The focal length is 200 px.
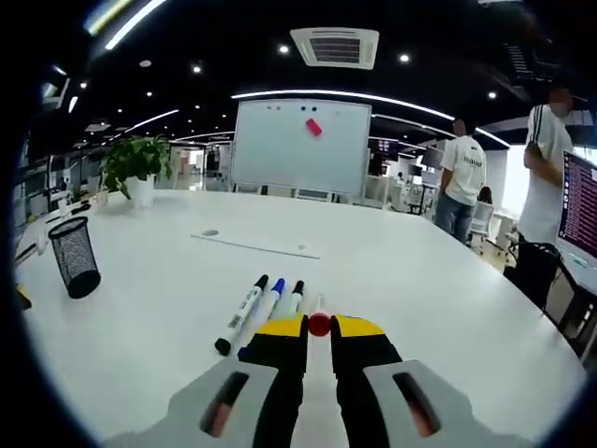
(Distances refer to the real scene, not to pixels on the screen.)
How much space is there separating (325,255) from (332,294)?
0.407 feet

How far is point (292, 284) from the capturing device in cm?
26.7

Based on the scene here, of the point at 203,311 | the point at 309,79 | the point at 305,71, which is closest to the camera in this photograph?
the point at 203,311

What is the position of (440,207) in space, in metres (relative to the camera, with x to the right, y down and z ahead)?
(1.209, -0.202, 1.578)

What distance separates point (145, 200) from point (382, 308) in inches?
35.56

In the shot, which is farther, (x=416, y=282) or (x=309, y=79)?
(x=309, y=79)

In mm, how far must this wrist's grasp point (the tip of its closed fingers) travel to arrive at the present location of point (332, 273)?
181

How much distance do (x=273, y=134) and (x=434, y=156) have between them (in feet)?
9.889

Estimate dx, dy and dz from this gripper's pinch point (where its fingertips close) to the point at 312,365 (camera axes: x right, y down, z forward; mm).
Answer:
(-12, 63, 14)

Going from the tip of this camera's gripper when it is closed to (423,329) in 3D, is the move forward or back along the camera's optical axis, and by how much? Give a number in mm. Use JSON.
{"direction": "forward", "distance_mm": 56}

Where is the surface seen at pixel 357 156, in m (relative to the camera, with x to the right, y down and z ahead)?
(0.273, -0.443, 1.125)

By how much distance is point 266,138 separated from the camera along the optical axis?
1.180 meters

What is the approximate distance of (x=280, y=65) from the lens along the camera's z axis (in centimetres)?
240.8

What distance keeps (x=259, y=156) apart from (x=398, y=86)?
323.4 cm

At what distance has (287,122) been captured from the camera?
1.129 m

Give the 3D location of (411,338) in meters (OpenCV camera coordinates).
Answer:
(0.108, 0.120, 0.172)

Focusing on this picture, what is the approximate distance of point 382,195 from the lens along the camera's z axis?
2.455 metres

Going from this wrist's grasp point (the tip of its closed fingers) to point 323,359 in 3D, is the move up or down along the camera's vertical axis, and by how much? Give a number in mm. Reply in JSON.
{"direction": "down", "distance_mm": 62}

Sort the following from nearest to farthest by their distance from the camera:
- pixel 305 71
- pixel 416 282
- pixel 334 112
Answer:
pixel 416 282 → pixel 334 112 → pixel 305 71

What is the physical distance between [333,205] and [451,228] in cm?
141.2

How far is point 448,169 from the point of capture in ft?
4.529

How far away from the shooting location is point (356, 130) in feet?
3.539

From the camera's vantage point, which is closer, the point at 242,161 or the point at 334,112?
the point at 334,112

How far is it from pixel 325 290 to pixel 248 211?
0.469 meters

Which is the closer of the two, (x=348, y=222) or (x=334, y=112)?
(x=348, y=222)

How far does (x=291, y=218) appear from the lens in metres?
0.600

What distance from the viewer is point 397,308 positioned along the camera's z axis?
22.5cm
